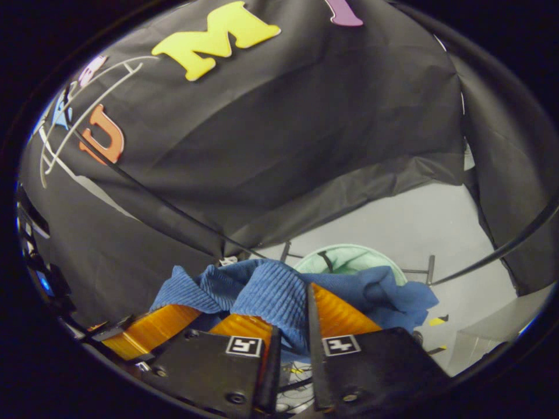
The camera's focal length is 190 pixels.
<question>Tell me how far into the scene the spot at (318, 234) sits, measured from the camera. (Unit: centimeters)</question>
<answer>108.8 cm.</answer>
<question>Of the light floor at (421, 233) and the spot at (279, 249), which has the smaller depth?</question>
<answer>The light floor at (421, 233).</answer>
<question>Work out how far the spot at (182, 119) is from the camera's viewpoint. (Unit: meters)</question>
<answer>0.484 m.</answer>
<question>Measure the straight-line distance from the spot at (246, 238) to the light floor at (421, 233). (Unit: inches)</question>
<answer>37.2 in.</answer>
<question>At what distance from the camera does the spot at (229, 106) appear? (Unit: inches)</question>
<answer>21.2 in.</answer>
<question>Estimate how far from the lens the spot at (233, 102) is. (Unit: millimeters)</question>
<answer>535 mm.</answer>
